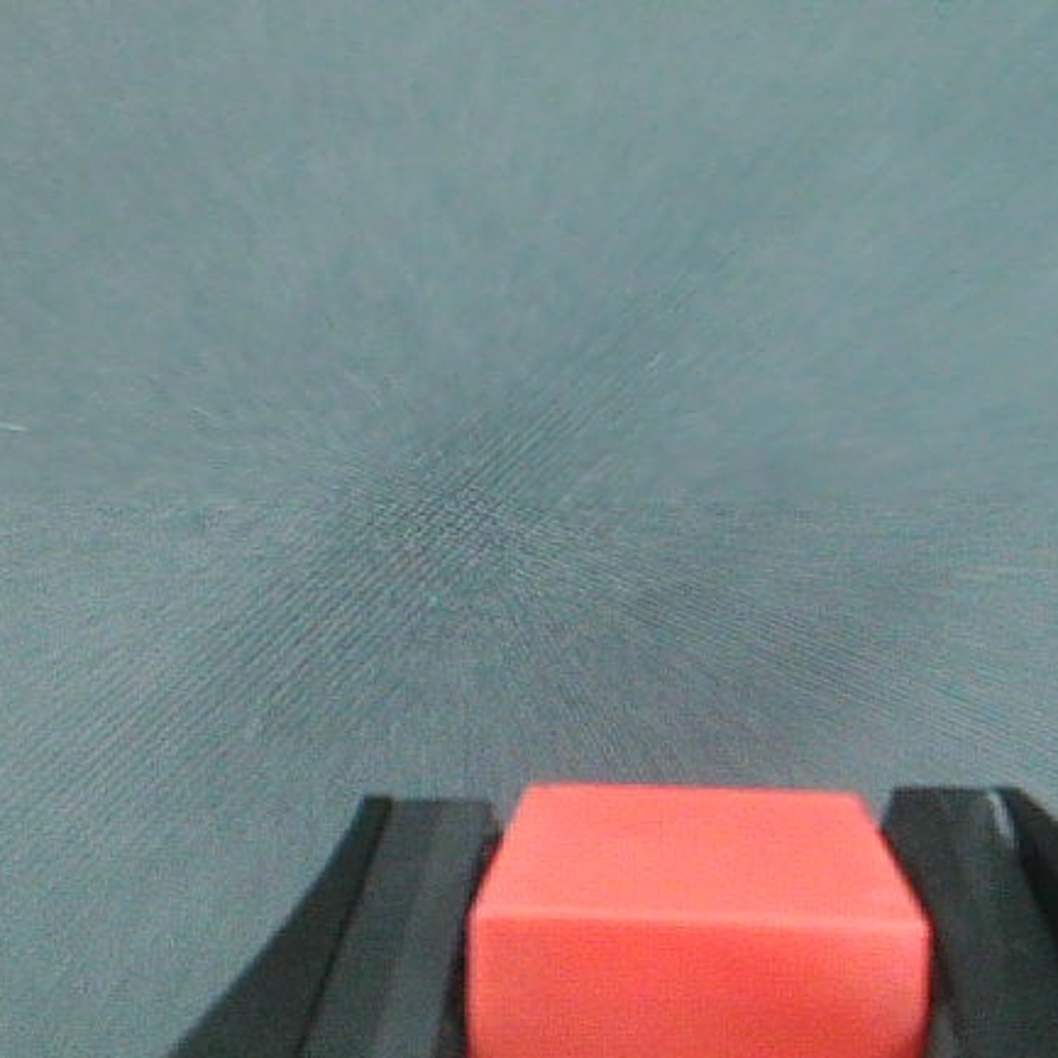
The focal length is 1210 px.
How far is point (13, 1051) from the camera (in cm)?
21.2
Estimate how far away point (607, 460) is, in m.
0.26
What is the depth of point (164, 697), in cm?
23.5
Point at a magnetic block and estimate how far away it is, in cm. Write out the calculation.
Pixel: (700, 976)
Endpoints: (467, 978), (929, 978)
Size in the image = 929 - 467 = 462 px
Real size ≈ 3.4 cm
Distance from the camera = focal length · real size / size in the image = 1210 · 3.4 / 462 = 8.9 cm
